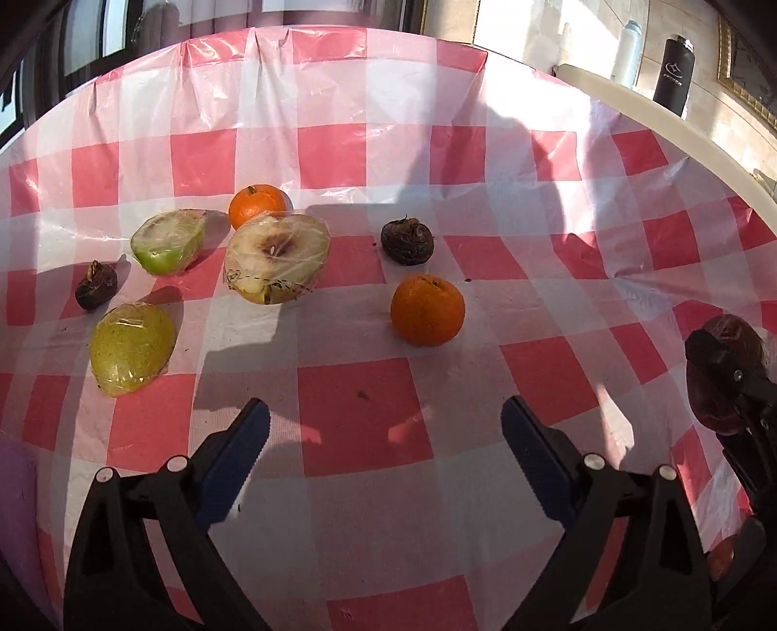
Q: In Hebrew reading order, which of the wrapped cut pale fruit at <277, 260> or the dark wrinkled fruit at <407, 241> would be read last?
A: The wrapped cut pale fruit
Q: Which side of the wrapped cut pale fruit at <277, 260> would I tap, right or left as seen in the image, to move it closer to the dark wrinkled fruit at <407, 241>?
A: Left
